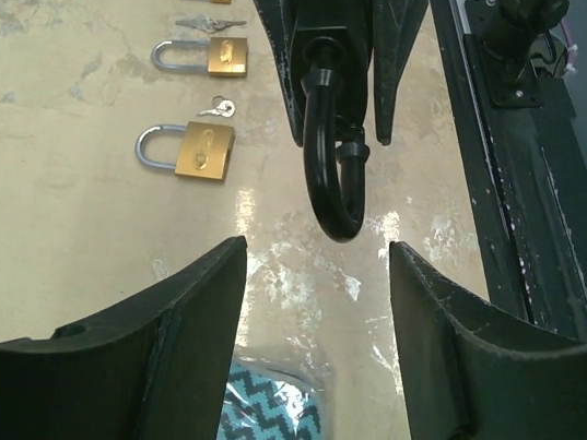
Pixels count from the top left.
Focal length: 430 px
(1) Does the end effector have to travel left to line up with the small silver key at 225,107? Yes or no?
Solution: yes
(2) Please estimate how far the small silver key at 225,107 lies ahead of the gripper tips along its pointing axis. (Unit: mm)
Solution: 319 mm
